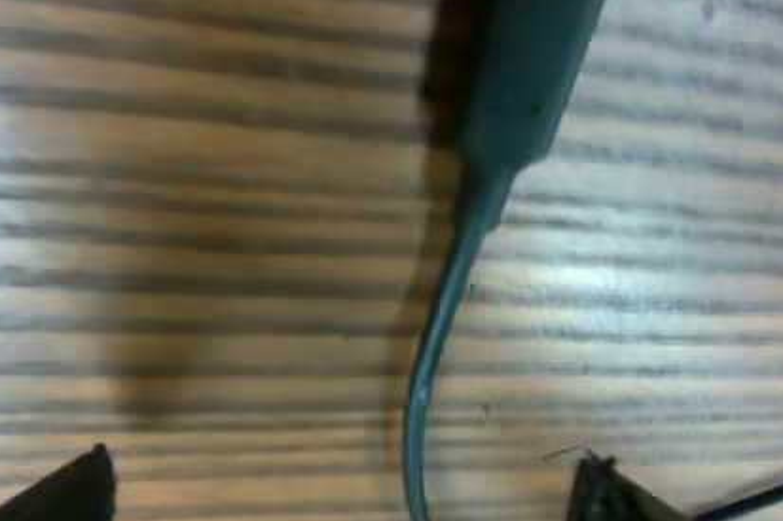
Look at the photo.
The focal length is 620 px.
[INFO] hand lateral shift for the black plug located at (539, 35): Right 0.02 m
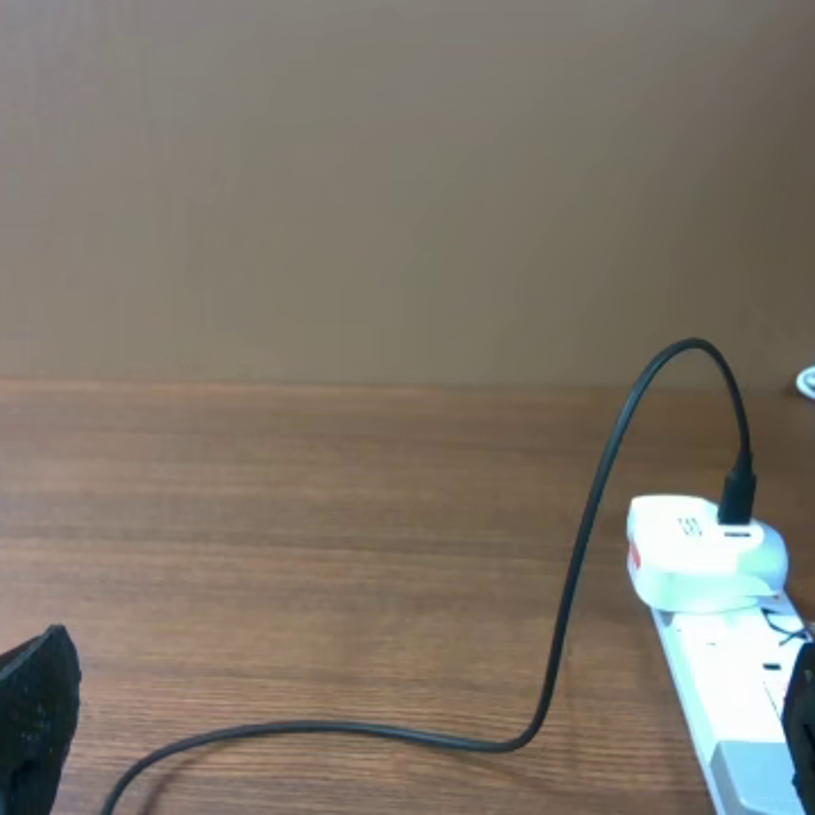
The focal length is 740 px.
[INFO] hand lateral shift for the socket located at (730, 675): Right 0.12 m
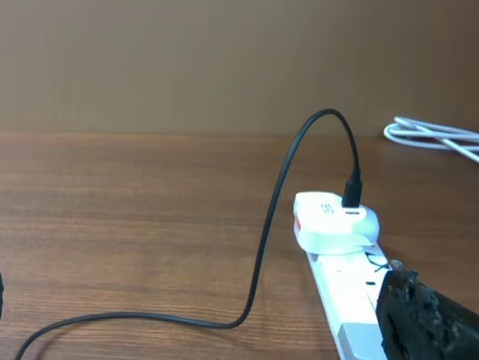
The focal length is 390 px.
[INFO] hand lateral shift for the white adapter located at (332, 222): Right 0.12 m
